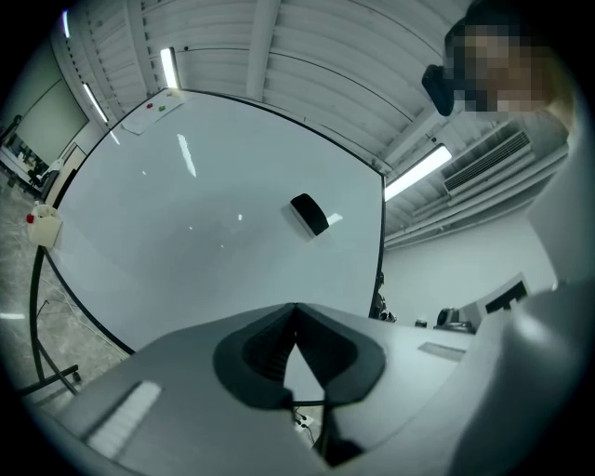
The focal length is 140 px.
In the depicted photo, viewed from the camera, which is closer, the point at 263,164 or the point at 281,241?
the point at 281,241

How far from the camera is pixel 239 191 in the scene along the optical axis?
0.311 metres

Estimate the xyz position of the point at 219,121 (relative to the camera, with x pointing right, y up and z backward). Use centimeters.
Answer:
(-25.1, 38.0, -34.4)

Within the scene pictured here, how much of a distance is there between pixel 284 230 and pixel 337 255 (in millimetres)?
150

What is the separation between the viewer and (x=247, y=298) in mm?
261

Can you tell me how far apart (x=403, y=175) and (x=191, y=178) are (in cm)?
175.0

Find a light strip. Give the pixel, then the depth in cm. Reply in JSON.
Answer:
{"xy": [418, 172], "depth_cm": 108.8}

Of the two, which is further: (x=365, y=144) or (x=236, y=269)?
(x=365, y=144)

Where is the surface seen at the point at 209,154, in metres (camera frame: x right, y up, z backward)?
(-0.234, 0.223, -0.309)

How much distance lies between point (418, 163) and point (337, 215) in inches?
55.72

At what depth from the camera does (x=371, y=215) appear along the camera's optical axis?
0.438 metres

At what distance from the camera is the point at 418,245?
198.7 centimetres

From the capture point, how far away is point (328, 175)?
0.417 metres

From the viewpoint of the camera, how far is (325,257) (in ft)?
1.121

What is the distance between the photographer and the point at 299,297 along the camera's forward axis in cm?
29.5

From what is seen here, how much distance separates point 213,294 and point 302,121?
156.4 cm

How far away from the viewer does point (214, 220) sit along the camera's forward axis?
0.278m

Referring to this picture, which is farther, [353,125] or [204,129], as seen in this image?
[353,125]
